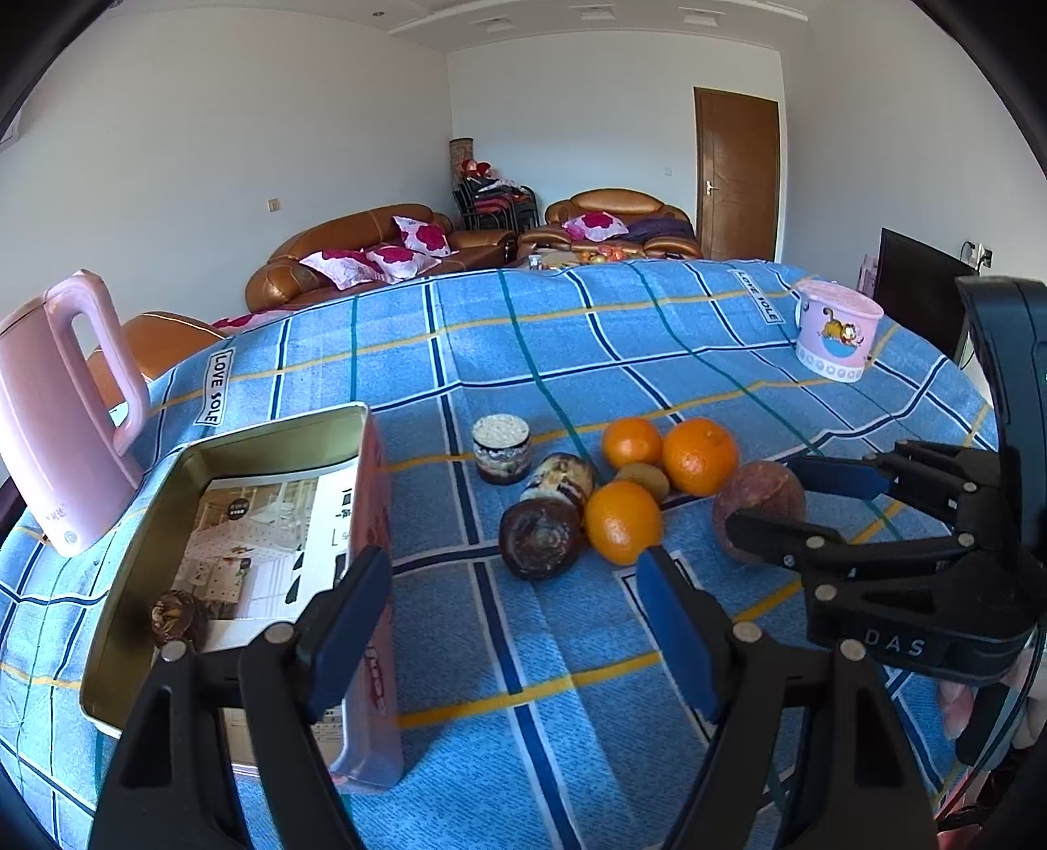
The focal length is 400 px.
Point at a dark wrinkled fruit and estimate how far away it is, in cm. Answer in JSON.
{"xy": [540, 532], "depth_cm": 17.1}
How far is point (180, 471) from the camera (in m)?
0.202
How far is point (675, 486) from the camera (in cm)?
20.9
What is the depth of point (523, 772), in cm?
10.8
